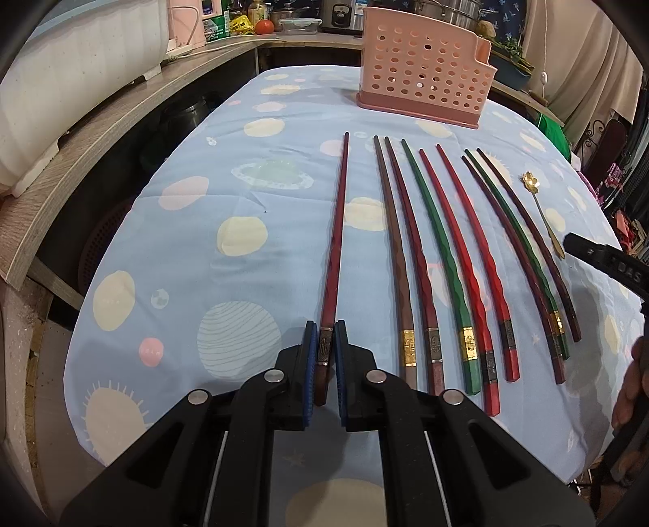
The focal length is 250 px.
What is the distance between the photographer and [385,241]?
0.163 metres

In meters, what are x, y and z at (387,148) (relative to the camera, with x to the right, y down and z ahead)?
(0.062, -0.114, 0.224)

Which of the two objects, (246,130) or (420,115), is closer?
(246,130)

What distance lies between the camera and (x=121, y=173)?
0.450 metres

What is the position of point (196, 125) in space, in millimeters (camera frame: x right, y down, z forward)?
(-310, -329, 473)

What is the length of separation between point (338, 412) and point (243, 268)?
99mm

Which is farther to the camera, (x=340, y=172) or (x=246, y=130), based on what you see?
(x=246, y=130)

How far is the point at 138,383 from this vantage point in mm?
104

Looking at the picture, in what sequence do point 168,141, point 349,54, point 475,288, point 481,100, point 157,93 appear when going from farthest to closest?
point 349,54 > point 168,141 > point 481,100 > point 157,93 > point 475,288

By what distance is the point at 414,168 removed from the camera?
208mm

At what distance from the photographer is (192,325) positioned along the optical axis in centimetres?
12.7

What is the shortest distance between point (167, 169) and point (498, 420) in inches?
13.47

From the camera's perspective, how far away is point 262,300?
0.452ft

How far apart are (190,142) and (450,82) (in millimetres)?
335

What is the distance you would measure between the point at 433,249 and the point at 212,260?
149 mm

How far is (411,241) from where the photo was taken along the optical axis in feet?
0.538

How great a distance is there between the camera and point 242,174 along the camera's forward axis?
0.197 metres

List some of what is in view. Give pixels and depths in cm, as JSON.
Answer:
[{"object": "long dark red wooden chopstick", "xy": [337, 235], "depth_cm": 16.2}, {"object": "perforated pink plastic utensil basket", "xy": [426, 69], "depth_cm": 22.3}]
